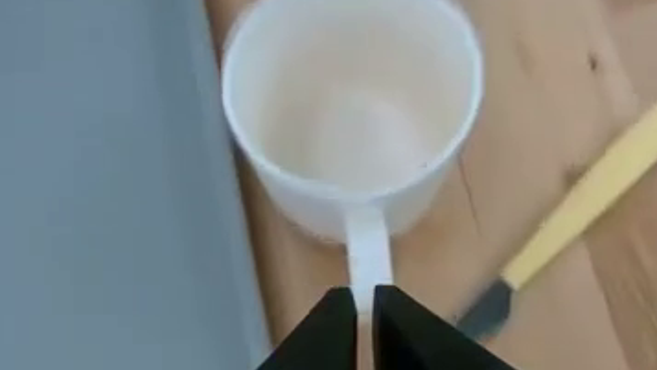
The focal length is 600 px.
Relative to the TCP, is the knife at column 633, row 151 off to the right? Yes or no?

Yes

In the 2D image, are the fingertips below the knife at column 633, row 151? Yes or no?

Yes.

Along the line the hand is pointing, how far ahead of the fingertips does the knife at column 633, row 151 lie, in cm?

About 15 cm.

